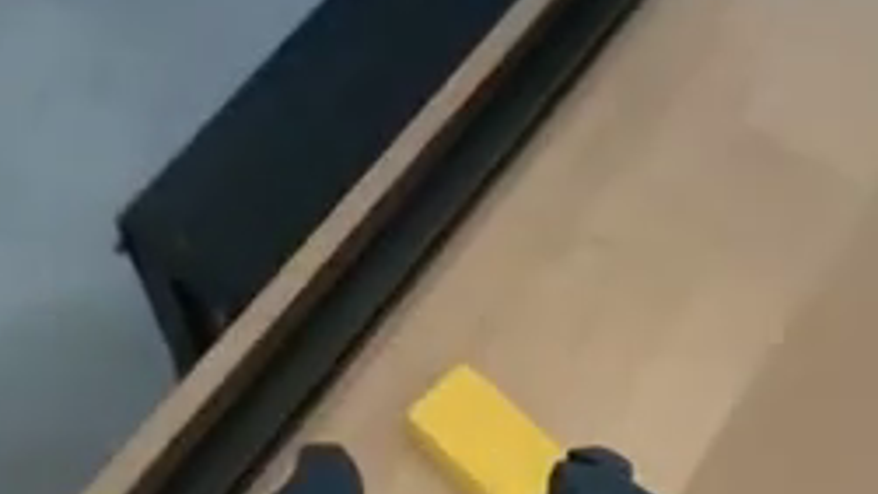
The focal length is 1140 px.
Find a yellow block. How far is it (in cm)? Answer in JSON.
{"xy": [494, 453], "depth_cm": 30.9}
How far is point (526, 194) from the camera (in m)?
0.37
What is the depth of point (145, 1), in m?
1.52
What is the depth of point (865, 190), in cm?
36.2
